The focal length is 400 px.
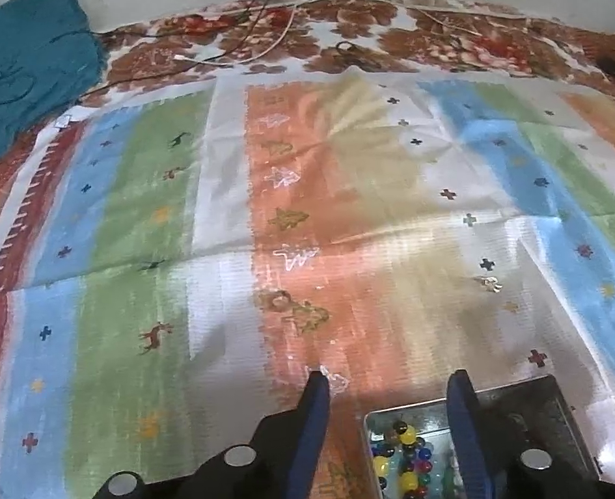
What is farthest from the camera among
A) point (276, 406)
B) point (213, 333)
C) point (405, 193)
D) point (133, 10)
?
point (133, 10)

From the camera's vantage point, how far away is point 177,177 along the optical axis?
48.3 centimetres

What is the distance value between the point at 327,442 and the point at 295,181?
0.990ft

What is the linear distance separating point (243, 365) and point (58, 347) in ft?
0.633

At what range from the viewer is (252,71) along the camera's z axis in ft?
2.287

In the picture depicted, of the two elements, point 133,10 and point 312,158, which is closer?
point 312,158

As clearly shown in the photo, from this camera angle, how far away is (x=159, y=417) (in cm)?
27.8

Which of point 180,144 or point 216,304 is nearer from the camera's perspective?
point 216,304

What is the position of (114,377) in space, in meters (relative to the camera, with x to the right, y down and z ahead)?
(-0.170, 0.103, 0.304)

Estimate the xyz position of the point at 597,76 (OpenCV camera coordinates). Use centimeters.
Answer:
(71.9, -48.2, 77.0)

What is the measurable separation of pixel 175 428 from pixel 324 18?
892 millimetres

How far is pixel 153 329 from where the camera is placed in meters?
0.335

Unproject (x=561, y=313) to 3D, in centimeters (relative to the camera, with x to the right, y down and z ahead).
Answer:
(24.2, 5.9, 32.5)

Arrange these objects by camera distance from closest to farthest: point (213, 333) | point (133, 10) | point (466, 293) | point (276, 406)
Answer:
point (276, 406), point (213, 333), point (466, 293), point (133, 10)

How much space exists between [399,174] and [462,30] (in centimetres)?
61.6

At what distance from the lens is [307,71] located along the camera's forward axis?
0.700 m

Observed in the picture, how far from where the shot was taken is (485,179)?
0.471 meters

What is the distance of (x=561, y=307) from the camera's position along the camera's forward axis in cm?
32.9

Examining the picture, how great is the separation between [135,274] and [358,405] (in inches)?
9.68

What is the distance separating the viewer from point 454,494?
0.230 metres

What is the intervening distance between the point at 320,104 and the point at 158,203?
0.978 ft

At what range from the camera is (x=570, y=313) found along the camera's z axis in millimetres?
334

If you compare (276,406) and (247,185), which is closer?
(276,406)
